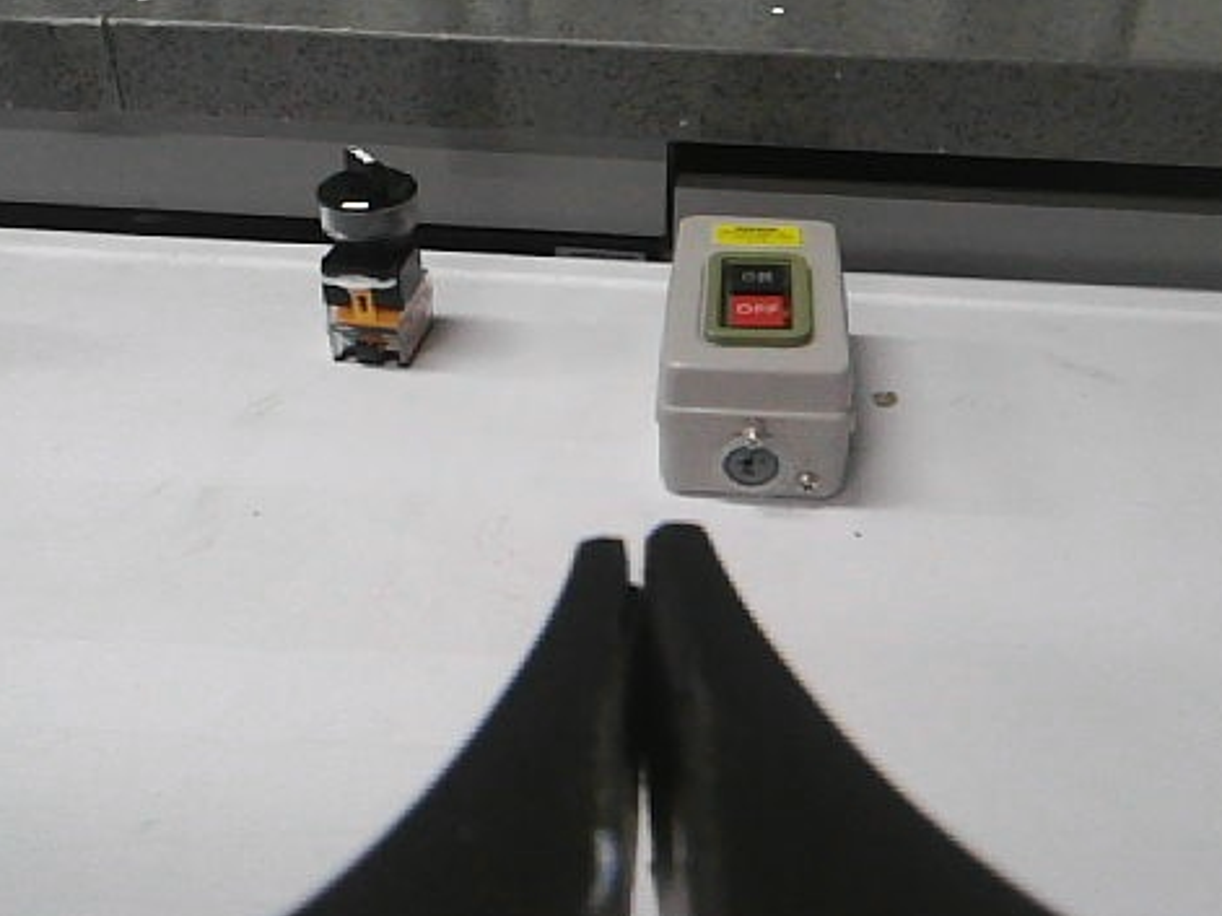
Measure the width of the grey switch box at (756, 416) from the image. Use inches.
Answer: ~2.2 in.
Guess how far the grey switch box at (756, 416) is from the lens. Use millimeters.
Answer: ~376 mm.
